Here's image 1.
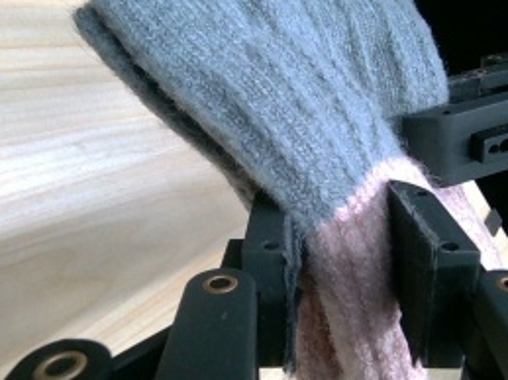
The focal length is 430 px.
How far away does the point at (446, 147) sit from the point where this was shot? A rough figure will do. 0.12 m
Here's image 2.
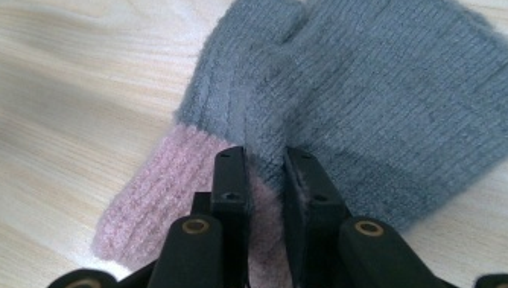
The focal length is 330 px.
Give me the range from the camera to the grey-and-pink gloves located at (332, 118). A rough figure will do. 0.10 m
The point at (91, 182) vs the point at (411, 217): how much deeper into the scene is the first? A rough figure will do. 0.06 m
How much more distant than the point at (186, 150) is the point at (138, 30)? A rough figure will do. 0.07 m
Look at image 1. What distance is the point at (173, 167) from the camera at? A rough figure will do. 0.27 m
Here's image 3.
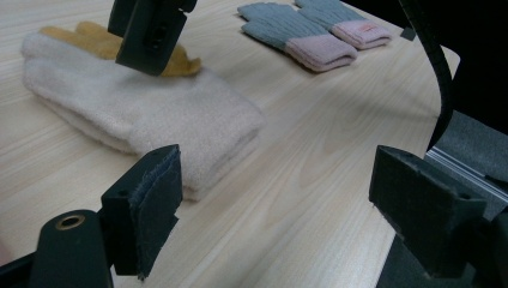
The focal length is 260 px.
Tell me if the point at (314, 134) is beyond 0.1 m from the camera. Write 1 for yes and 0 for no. 1
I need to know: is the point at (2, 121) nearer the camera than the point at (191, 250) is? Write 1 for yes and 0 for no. 0
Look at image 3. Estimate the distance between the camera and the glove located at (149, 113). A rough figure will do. 0.16 m
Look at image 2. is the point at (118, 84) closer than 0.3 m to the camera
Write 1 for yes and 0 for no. 1
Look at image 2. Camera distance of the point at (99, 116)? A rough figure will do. 0.17 m
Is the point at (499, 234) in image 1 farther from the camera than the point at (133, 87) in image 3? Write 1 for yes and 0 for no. 1
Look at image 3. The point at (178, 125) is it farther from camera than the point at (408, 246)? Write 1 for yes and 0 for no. 1
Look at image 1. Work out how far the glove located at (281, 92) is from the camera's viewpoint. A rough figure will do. 0.09 m
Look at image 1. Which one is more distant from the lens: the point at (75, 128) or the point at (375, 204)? the point at (75, 128)
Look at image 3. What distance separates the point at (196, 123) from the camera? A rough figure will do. 0.17 m
